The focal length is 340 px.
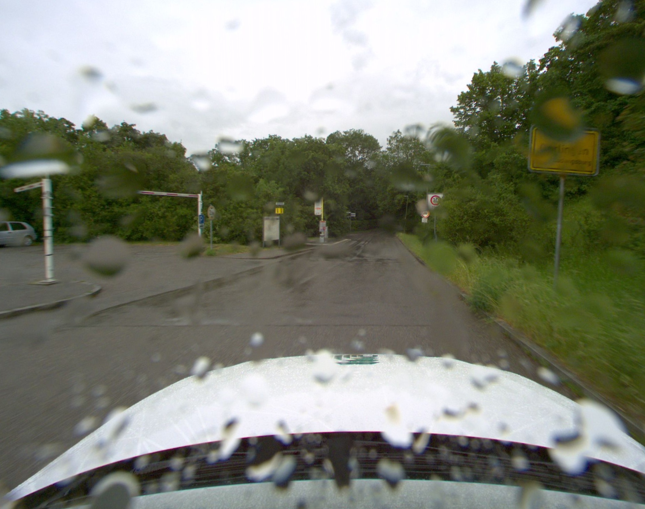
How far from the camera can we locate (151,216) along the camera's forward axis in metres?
21.8

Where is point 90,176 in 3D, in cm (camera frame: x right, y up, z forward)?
(-1458, 490, 2215)

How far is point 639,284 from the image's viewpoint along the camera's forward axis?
630cm

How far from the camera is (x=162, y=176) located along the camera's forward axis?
25.3 m

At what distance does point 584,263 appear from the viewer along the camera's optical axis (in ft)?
27.6

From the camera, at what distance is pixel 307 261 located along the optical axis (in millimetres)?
15230

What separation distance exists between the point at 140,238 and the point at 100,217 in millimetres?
2566

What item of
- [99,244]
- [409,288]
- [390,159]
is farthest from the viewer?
[390,159]

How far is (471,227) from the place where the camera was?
1222cm

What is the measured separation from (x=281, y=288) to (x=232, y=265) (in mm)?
5026

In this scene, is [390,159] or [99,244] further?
[390,159]

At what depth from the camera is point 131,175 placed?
73.6ft

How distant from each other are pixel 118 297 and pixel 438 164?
75.5 ft

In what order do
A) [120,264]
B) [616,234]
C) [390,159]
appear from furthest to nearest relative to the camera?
[390,159] → [120,264] → [616,234]

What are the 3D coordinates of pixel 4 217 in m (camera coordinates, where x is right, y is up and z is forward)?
(-19.07, 2.26, 21.70)

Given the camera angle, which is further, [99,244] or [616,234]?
[99,244]

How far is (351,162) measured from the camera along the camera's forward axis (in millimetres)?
77548

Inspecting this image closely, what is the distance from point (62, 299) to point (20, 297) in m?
0.77

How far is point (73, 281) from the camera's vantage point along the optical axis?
8721 millimetres

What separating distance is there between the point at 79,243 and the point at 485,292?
77.0 feet

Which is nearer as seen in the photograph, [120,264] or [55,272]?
[55,272]

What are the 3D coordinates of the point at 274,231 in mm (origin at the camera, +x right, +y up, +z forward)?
(-3044, 1518, 22369)

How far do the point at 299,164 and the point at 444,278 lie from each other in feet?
129
